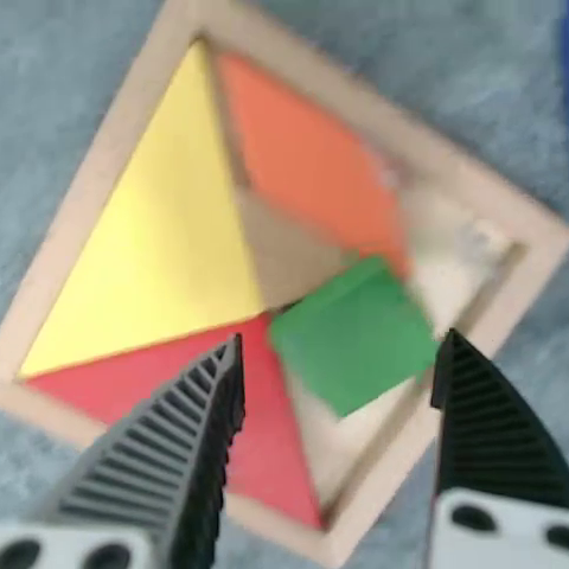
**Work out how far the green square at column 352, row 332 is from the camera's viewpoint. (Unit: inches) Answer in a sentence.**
The camera sees the green square at column 352, row 332 at a depth of 5.6 in.

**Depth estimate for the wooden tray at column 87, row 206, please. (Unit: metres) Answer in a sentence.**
The wooden tray at column 87, row 206 sits 0.137 m from the camera.

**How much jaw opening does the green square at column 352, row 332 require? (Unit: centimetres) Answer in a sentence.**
The true width of the green square at column 352, row 332 is 3.8 cm.

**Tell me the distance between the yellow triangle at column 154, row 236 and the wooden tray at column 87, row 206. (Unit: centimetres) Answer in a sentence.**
The Euclidean distance from the yellow triangle at column 154, row 236 to the wooden tray at column 87, row 206 measures 1.8 cm.

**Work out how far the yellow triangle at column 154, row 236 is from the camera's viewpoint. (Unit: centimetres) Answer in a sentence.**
From the lens, the yellow triangle at column 154, row 236 is about 14.0 cm away.

